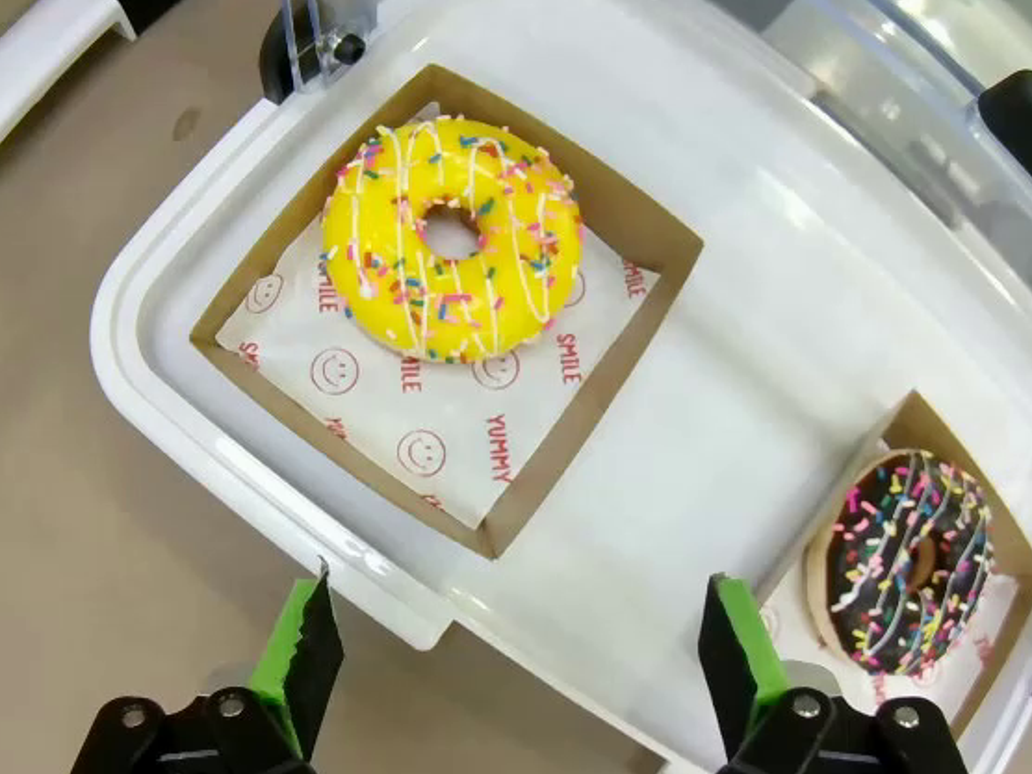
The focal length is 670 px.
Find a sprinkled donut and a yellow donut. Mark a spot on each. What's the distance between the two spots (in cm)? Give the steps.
Sprinkled donut: at (899, 570), depth ≈ 22.2 cm
Yellow donut: at (437, 309), depth ≈ 22.0 cm
Difference across the image ≈ 19.8 cm
Depth difference = 22.2 - 22.0 = 0.2 cm
Distance = √(difference across the image² + depth difference²) = √(19.8² + 0.2²) = 19.8 cm
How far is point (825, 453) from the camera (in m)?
0.265
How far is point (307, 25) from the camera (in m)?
0.197
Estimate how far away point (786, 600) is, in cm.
24.7
